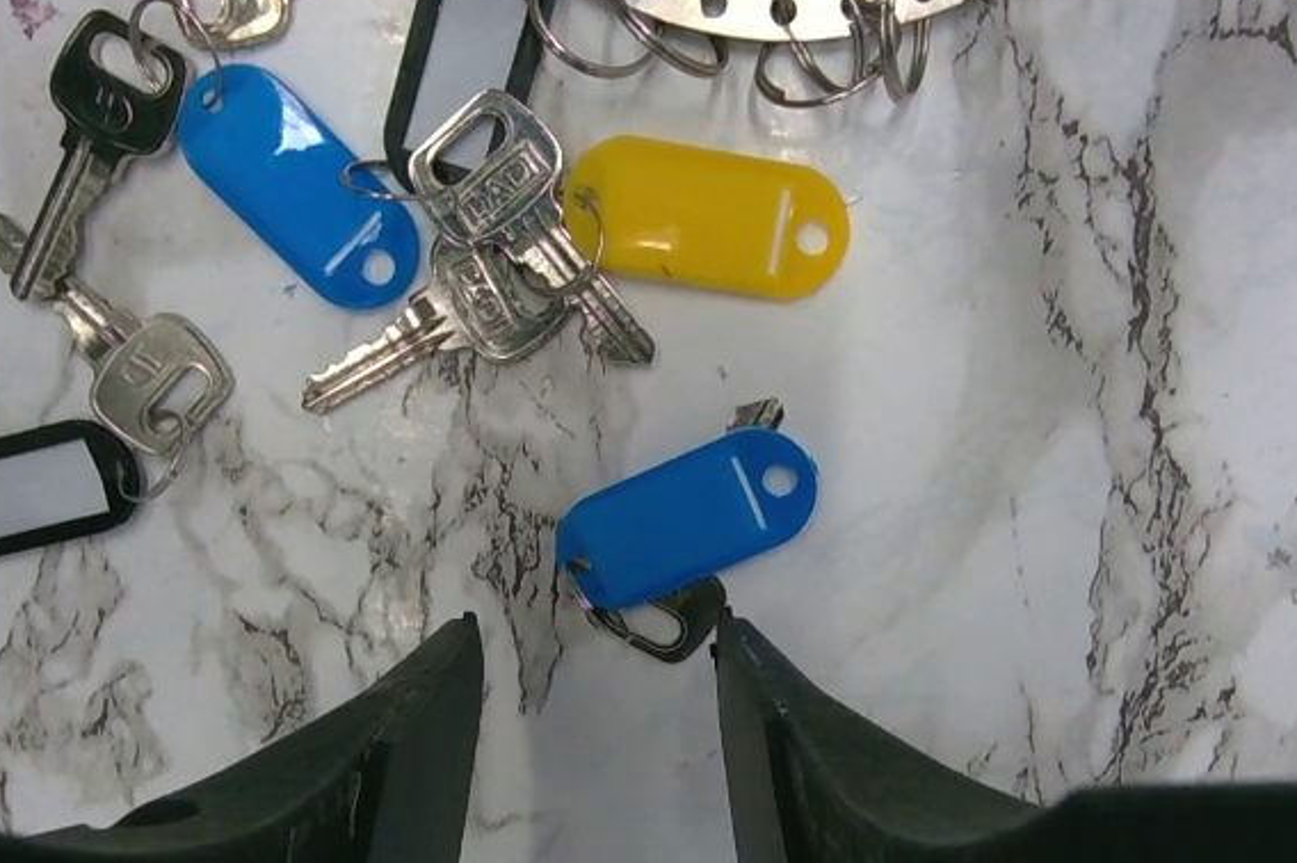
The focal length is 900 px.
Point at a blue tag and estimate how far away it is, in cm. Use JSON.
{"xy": [690, 517], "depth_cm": 16.1}
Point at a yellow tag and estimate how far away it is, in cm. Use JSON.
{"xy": [706, 215], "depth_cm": 15.1}
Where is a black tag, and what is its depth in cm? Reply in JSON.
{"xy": [21, 489], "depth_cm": 16.9}
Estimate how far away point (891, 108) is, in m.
0.151
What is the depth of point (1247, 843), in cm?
3.3
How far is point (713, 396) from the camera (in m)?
0.162
